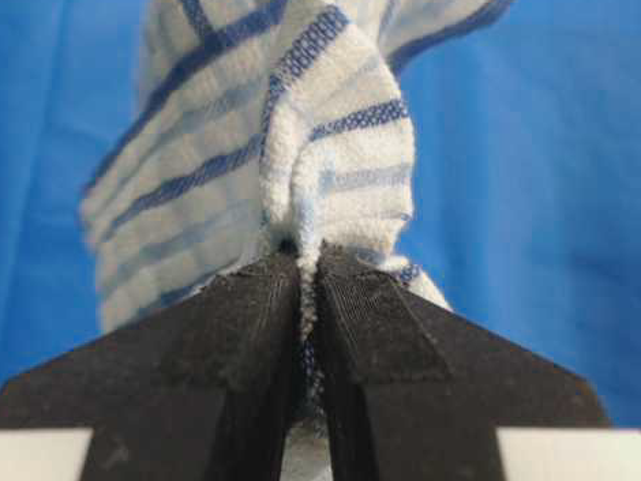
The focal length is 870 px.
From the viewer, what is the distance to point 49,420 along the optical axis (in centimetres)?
8.3

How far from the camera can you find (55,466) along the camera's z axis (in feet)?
0.246

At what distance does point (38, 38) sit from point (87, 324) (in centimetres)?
20.6

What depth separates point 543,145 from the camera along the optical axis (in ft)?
1.954

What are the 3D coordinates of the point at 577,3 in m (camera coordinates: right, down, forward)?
(0.184, -0.170, 0.624)

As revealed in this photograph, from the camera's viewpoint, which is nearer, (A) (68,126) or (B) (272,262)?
(B) (272,262)

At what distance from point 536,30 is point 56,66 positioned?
0.337 meters

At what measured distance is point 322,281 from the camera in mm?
138

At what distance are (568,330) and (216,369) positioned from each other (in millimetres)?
502

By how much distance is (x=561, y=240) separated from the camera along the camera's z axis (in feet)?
1.905

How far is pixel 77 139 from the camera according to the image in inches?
22.90

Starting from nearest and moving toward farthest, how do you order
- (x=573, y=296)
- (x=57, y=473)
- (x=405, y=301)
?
(x=57, y=473) → (x=405, y=301) → (x=573, y=296)

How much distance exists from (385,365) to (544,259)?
49.9 cm

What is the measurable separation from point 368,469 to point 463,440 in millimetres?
10

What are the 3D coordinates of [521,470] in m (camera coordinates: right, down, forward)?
(0.018, 0.020, 0.077)

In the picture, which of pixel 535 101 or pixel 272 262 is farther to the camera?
pixel 535 101

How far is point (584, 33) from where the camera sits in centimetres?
61.9

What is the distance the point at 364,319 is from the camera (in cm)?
11.5

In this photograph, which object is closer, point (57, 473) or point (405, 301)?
point (57, 473)

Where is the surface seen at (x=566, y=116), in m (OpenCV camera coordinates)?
(0.170, -0.086, 0.602)

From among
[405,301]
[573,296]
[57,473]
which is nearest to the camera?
[57,473]

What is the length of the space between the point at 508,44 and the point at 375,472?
565 mm

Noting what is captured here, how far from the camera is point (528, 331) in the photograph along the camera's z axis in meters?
0.565
